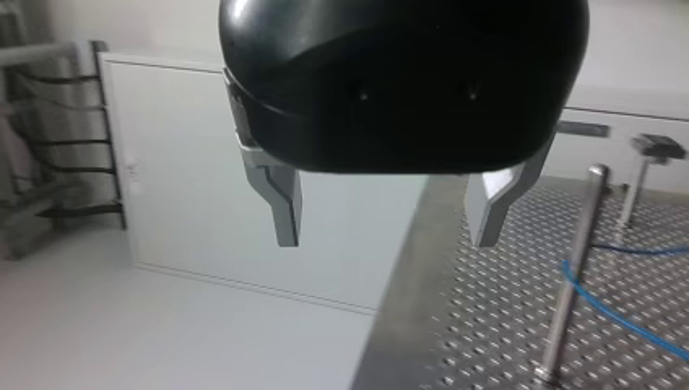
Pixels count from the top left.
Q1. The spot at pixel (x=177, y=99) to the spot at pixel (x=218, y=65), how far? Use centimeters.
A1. roughly 16.2 cm

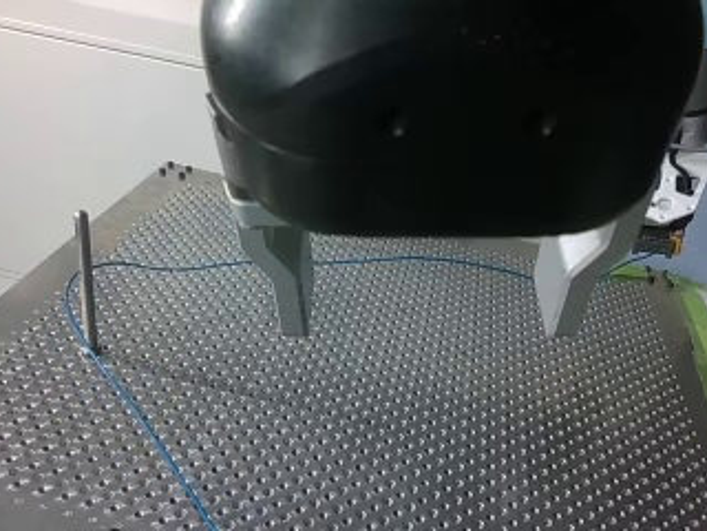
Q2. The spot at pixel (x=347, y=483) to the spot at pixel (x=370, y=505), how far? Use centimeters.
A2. roughly 2.8 cm

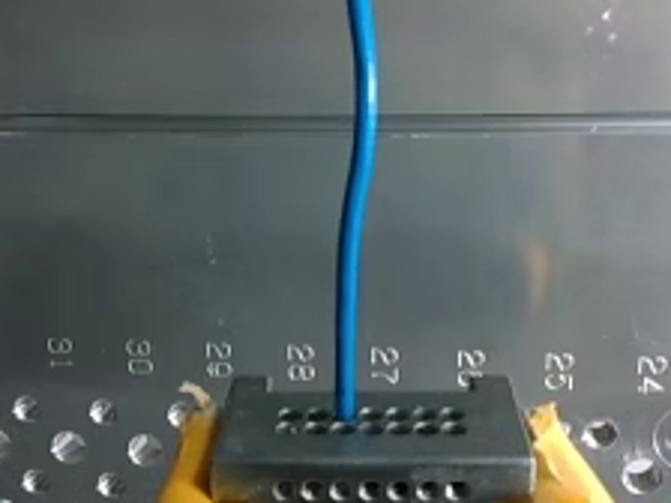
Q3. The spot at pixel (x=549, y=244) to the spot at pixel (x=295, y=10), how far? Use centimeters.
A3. roughly 7.4 cm

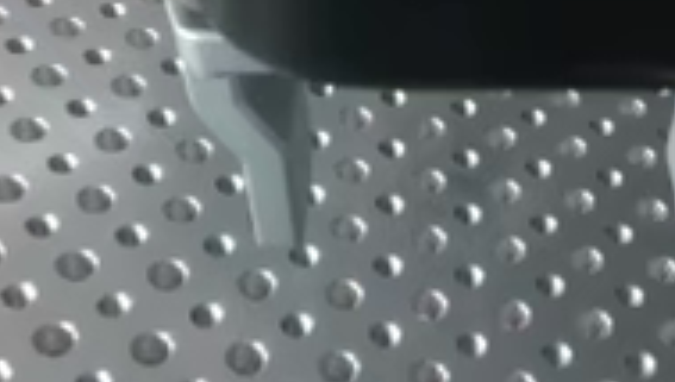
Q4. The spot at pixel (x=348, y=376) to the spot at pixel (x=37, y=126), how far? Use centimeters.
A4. roughly 10.2 cm

